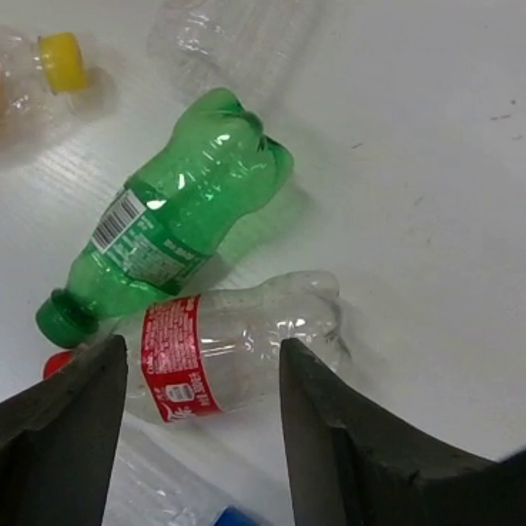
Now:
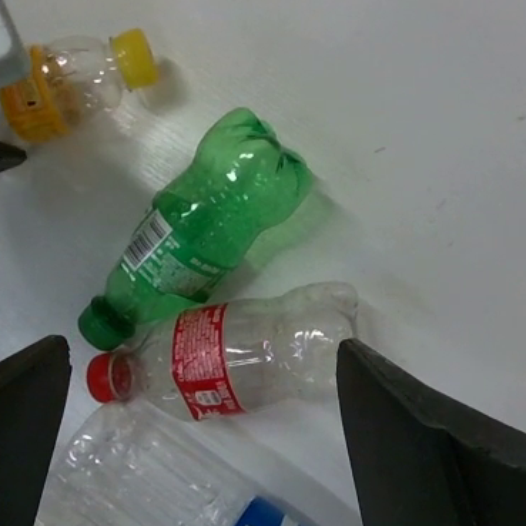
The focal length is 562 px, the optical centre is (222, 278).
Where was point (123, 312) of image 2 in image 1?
[86, 305]
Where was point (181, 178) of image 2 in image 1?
[154, 160]
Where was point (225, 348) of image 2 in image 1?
[200, 338]
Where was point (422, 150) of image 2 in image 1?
[399, 146]
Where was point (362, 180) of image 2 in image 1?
[339, 174]
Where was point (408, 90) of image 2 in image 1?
[384, 88]
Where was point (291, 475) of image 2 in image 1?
[265, 484]
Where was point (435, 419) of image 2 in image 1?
on the gripper
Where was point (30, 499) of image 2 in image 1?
on the gripper
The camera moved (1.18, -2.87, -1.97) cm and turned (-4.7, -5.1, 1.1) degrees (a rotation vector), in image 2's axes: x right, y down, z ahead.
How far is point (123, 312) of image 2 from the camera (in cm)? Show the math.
Same point in image 1: (86, 305)
Lens distortion: small
Without the rotation = (86, 305) rotated by (4.7, 5.1, -1.1) degrees = (138, 261)
Shift in y = 261 - 312 = -51 px
Pixels from centre = 261 - 278 = -17 px
Depth = (focal length * move down - pixels from centre * move ahead) / shift = (562 * (-2.87) - (-17) * (-1.97)) / (-51) = (-1612.94 - 33.49) / (-51) = -1646.43 / (-51) = 32.3 cm
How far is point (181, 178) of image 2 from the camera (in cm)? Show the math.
Same point in image 1: (154, 160)
Lens distortion: small
Without the rotation = (154, 160) rotated by (4.7, 5.1, -1.1) degrees = (201, 113)
Shift in y = 113 - 178 = -65 px
Pixels from centre = 113 - 278 = -165 px
Depth = (focal length * move down - pixels from centre * move ahead) / shift = (562 * (-2.87) - (-165) * (-1.97)) / (-65) = (-1612.94 - 325.05) / (-65) = -1937.99 / (-65) = 29.8 cm
